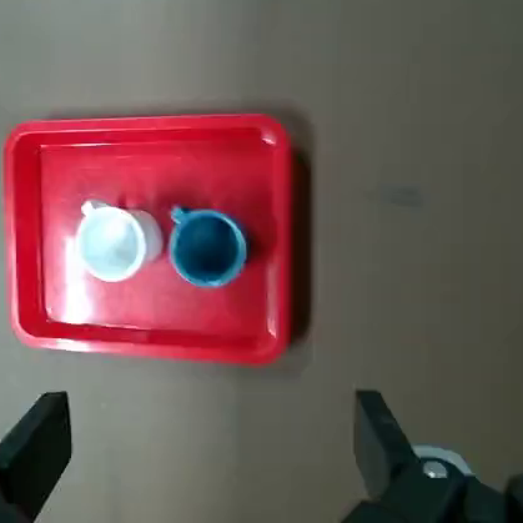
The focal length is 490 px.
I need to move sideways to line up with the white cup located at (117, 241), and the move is 13 centimeters left.
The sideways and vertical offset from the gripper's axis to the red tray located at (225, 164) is 1 centimeter left and 8 centimeters up.
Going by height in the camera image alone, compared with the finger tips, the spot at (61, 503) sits lower.
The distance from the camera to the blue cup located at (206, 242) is 54 centimeters.
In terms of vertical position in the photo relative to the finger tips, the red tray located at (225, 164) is further up.
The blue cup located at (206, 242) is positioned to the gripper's left.
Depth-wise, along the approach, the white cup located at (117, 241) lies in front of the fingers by 38 centimeters.
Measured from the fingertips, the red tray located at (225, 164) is 40 centimeters away.
